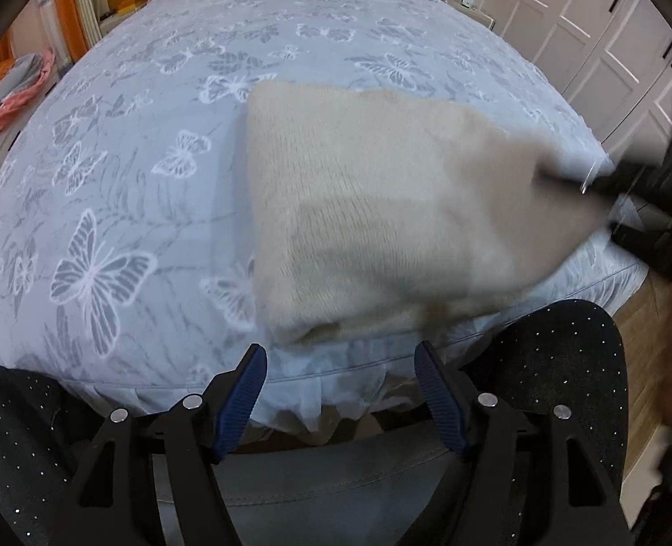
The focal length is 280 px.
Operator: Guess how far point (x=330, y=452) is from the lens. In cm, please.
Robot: 20.0 cm
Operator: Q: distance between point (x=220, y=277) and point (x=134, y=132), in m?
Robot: 0.268 m
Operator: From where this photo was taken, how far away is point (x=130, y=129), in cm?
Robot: 26.6 cm
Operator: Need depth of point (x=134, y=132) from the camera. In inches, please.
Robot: 10.4 in
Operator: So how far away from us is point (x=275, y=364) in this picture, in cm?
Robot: 20.7 cm
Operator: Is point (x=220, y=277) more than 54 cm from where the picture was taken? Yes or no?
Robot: no
